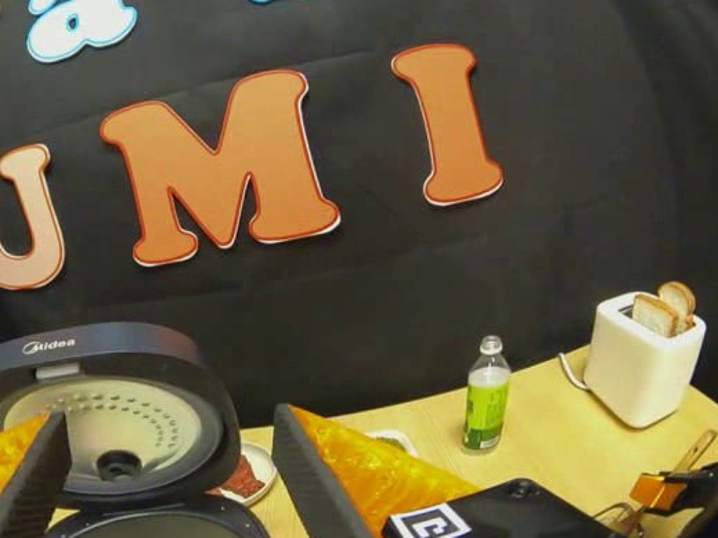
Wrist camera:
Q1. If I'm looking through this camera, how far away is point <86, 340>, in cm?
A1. Roughly 23.9 centimeters

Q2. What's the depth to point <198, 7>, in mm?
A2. Roughly 602 millimeters

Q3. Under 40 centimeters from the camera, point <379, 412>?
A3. Nope

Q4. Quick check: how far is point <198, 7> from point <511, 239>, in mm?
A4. Roughly 705 millimeters

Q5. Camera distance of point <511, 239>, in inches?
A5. Roughly 29.9 inches

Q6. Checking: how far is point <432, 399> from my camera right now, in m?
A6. Roughly 0.814 meters

